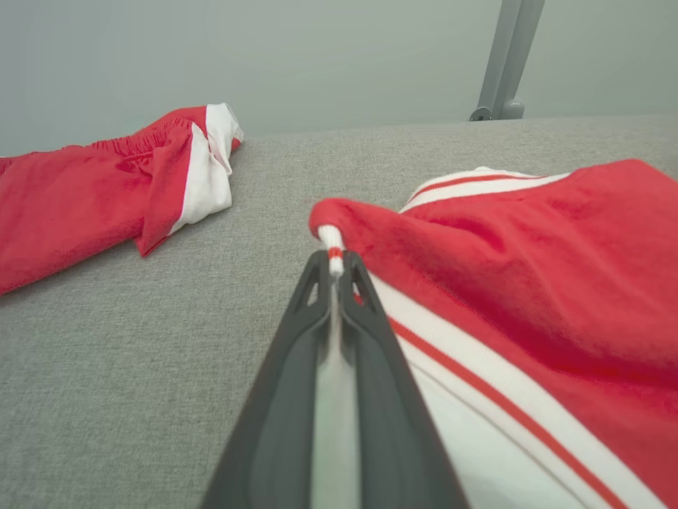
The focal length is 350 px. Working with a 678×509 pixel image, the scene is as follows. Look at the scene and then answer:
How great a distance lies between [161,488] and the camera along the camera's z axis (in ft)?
0.413

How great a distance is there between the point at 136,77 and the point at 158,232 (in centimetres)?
47.0

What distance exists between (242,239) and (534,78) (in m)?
0.620

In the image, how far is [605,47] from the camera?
551mm

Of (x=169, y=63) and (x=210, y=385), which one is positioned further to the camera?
(x=169, y=63)

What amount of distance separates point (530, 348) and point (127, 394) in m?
0.171

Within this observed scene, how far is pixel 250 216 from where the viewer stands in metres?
0.223

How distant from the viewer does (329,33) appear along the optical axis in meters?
0.500

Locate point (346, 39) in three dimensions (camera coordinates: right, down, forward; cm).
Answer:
(1.1, -32.5, 50.8)

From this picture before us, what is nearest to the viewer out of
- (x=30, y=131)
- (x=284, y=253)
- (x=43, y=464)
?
(x=43, y=464)

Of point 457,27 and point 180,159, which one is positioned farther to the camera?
point 457,27

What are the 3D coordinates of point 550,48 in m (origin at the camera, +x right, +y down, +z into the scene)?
(0.343, -0.334, 0.549)

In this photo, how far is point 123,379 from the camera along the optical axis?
0.153 meters

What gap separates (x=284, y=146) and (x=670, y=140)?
32.4 centimetres

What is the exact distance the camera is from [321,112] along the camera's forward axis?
23.15 inches

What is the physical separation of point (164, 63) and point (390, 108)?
373 mm

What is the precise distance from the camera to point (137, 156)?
22.3cm

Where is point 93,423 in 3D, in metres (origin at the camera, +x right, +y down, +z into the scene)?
(-0.105, 0.072, 0.141)

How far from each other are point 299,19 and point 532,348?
1.740 feet

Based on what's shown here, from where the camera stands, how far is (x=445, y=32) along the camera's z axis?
1.681 ft

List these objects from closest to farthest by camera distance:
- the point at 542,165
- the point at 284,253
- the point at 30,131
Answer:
the point at 284,253 < the point at 542,165 < the point at 30,131

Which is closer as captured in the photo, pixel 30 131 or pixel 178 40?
pixel 178 40

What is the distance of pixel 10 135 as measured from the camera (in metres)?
0.559
